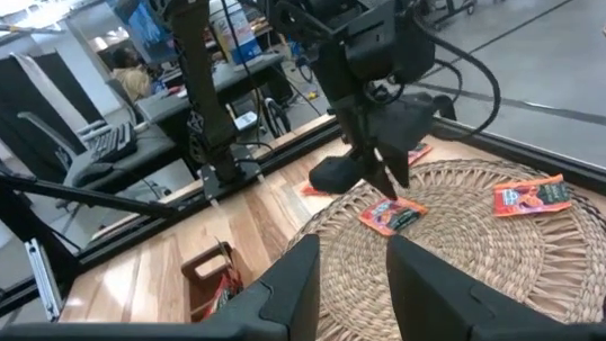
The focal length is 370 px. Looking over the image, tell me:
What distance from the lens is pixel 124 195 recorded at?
1051 millimetres

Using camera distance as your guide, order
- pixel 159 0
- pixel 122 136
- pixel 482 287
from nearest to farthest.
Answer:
1. pixel 482 287
2. pixel 159 0
3. pixel 122 136

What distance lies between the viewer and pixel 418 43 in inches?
13.47

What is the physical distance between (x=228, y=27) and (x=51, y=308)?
86.0 cm

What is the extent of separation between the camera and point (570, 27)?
3343mm

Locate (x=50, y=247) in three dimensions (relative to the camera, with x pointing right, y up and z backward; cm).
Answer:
(-47.1, -14.3, -69.5)

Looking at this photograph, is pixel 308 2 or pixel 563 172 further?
pixel 563 172

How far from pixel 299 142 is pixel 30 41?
4.742 m

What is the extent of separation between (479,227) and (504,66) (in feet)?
10.867

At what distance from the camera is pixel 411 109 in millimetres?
380

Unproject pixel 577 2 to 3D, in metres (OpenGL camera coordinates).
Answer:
(2.933, 1.796, -3.817)

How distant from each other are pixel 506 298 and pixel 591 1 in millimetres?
5007

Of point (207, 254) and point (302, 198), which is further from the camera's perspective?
point (302, 198)

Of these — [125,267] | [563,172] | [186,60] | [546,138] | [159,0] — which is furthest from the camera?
[546,138]

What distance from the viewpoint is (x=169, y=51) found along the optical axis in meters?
1.335

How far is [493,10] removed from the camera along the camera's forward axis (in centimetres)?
465.6

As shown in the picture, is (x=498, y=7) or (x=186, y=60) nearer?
(x=186, y=60)

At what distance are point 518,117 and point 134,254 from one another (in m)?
2.507

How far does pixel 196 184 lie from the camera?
85.3 centimetres

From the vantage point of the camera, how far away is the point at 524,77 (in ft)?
9.386

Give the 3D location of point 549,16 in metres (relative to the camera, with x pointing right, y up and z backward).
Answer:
(2.624, 1.645, -3.814)

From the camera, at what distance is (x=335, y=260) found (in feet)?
1.527

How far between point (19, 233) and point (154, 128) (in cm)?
64.4
